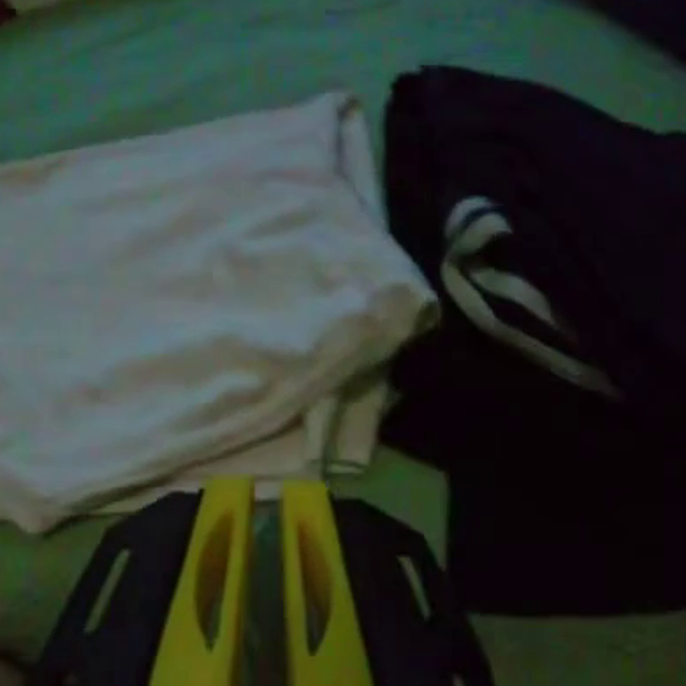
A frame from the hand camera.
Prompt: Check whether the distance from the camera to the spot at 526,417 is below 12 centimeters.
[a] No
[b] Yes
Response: a

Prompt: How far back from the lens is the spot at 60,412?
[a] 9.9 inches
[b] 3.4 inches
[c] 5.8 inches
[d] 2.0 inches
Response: a

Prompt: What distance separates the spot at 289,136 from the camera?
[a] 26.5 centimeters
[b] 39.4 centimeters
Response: b

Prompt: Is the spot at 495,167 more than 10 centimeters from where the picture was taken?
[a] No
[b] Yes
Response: b

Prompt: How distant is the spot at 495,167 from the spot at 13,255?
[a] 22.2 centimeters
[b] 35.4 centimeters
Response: b

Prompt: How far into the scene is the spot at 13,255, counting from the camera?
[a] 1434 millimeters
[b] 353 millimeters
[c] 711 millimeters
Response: b

